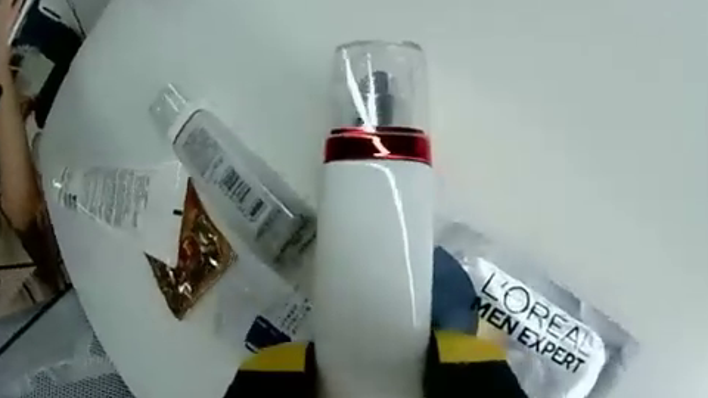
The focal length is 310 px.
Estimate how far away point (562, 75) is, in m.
0.122
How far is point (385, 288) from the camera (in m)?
0.089
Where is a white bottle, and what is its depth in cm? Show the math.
Pixel: (370, 322)
Endpoints: (316, 257), (431, 262)
Span in the image = sqrt((431 - 316)**2 + (262 - 257)**2) = 115 px
Actual span ~ 3.5 cm
Distance = focal length * actual span / span in the image = 310 * 3.5 / 115 = 9.4 cm
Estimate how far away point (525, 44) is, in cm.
12.7
